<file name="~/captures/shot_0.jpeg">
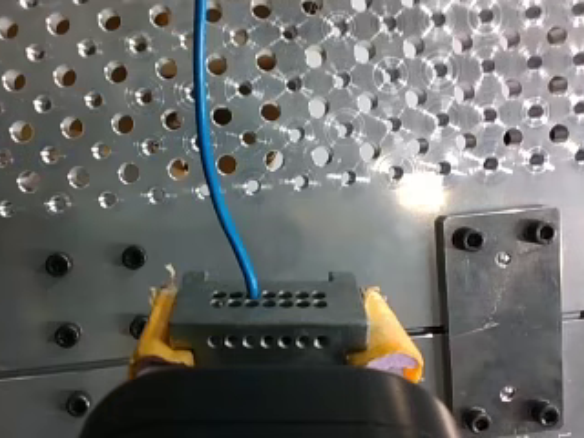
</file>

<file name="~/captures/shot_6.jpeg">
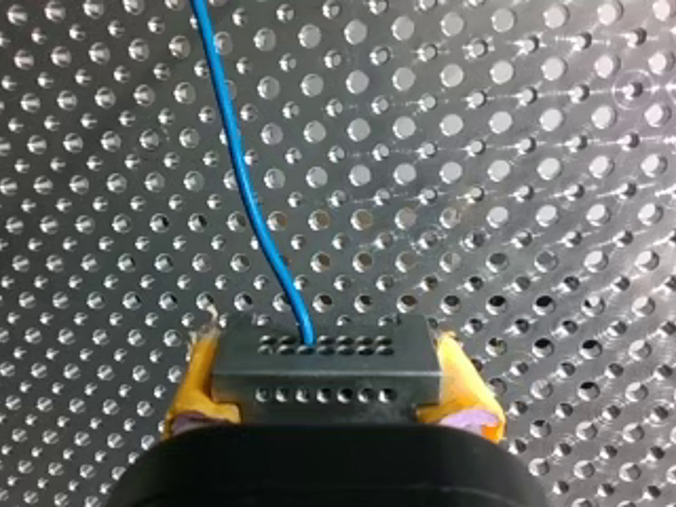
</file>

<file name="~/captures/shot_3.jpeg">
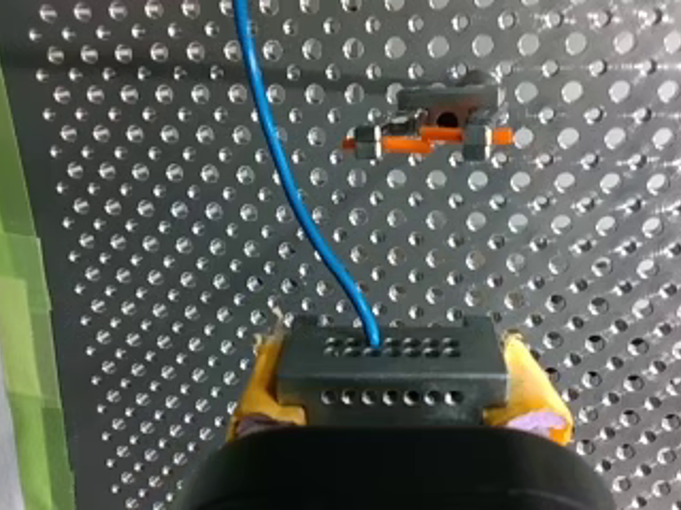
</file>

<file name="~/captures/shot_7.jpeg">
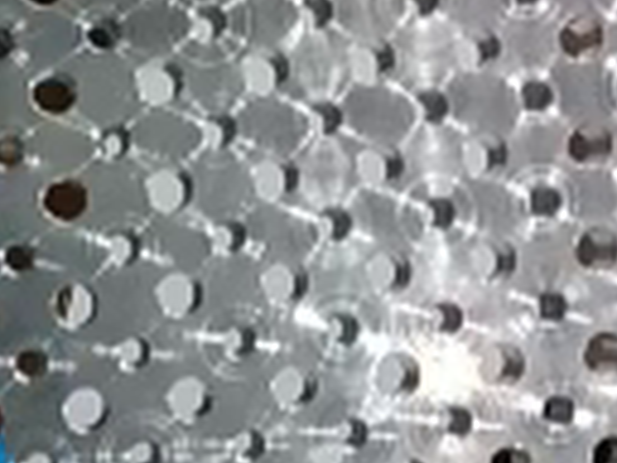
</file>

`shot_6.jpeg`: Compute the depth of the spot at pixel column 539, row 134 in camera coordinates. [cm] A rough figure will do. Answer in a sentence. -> I'd estimate 27 centimeters.
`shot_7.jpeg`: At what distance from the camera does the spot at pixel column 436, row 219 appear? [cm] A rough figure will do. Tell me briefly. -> Maybe 29 centimeters.
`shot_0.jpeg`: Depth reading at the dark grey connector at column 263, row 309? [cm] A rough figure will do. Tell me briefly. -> 12 centimeters.
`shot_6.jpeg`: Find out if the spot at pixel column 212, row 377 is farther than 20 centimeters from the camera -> no
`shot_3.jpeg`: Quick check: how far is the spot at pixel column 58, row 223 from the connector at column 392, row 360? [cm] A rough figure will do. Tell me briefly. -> About 31 centimeters.
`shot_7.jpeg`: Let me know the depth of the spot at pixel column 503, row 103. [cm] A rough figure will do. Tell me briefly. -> Depth: 29 centimeters.
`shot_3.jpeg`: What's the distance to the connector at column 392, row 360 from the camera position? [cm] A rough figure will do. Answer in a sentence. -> The depth is 12 centimeters.
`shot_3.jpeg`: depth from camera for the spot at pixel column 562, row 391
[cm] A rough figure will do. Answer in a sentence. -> I'd say 33 centimeters.
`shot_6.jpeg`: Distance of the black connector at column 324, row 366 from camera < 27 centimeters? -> yes
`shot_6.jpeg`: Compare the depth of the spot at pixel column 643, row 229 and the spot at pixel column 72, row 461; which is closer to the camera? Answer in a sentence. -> The spot at pixel column 643, row 229 is in front.
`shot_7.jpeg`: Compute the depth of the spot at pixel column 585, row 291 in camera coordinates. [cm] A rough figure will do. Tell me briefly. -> Depth: 29 centimeters.
